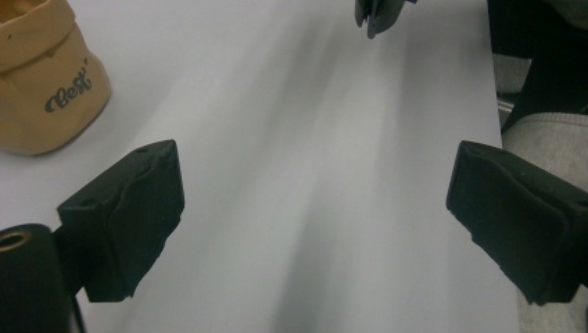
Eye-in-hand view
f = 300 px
> At what distance from the camera does pixel [248, 52] appear? Tell me briefly.
The camera's distance to pixel [248, 52] comes out to 10.5 inches.
> Determine whether pixel [479, 77] is located at a distance greater than 6 inches from the camera. Reply YES or NO.
YES
> Could you figure out which of pixel [208, 156] and pixel [208, 24] is farther away? Use a full sentence.
Comparing how far pixel [208, 156] and pixel [208, 24] are from the camera, the farther is pixel [208, 24].
> Is the distance from the camera to pixel [266, 226] smaller than the distance from the camera to pixel [498, 131]? Reply YES or NO.
YES
> Straight-line distance, pixel [97, 150] to pixel [248, 52]? Tell me briefly.
The distance from pixel [97, 150] to pixel [248, 52] is 5.7 inches.
> Give the depth of pixel [97, 150] relative to the camera. Use a full sentence.
Seen from the camera, pixel [97, 150] lies at a depth of 7.8 inches.
> need distance pixel [208, 156] to pixel [208, 24]
Tell me briefly.
The distance from pixel [208, 156] to pixel [208, 24] is 6.0 inches.
